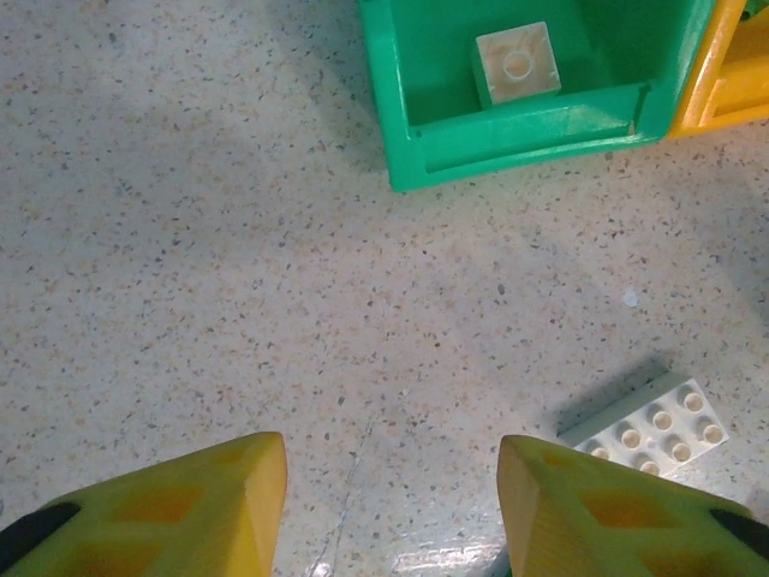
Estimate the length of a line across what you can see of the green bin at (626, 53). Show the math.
Physical span ≈ 12.2 cm
Opposite edges: (375, 96), (680, 96)
Apparent span = 680 - 375 = 305 px
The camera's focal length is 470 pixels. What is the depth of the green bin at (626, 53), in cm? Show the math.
Depth = focal length * physical span / apparent span = 470 * 12.2 / 305 = 18.8 cm
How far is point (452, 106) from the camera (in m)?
0.229
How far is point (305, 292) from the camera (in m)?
0.231
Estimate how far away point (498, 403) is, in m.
0.228
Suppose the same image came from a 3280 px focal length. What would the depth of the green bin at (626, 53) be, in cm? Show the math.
Depth = focal length * physical span / apparent span = 3280 * 12.2 / 305 = 131.2 cm
